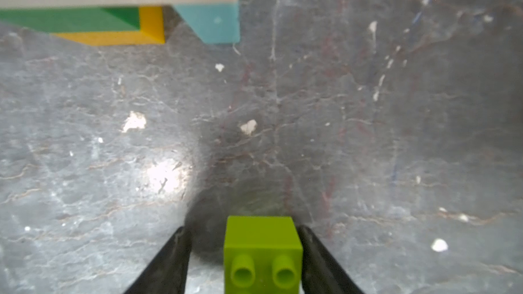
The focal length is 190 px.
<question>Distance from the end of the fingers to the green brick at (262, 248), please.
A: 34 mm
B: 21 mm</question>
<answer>B: 21 mm</answer>
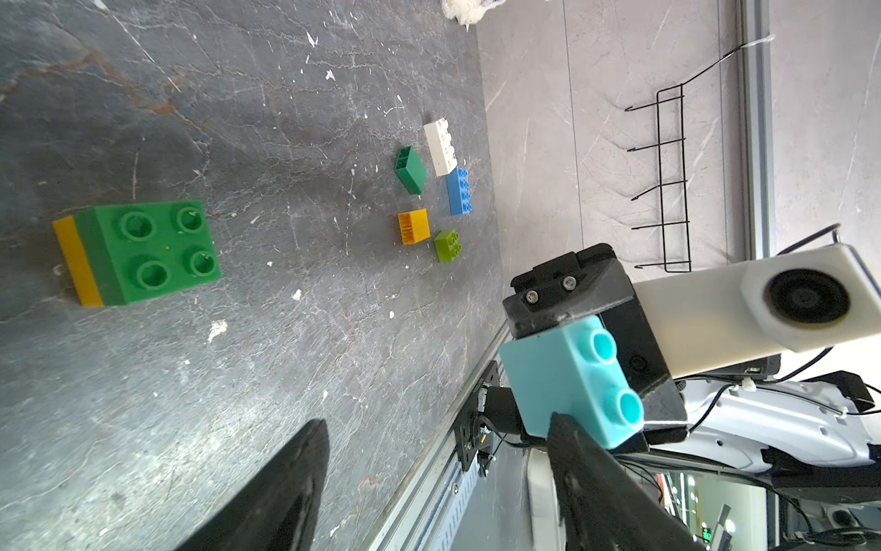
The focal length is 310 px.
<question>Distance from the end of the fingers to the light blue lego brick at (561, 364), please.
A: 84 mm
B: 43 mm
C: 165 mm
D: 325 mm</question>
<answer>B: 43 mm</answer>
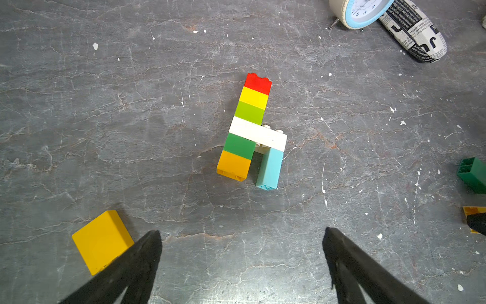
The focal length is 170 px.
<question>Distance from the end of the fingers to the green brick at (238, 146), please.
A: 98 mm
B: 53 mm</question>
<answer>A: 98 mm</answer>
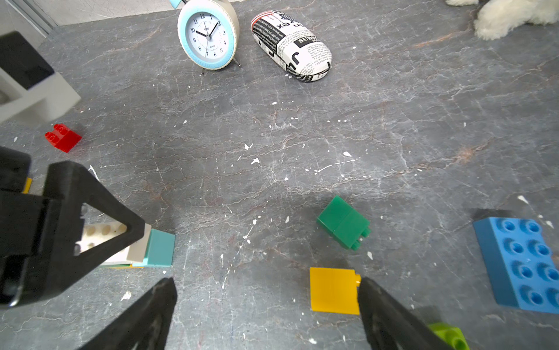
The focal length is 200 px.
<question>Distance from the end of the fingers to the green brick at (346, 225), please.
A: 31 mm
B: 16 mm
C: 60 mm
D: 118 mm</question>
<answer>D: 118 mm</answer>
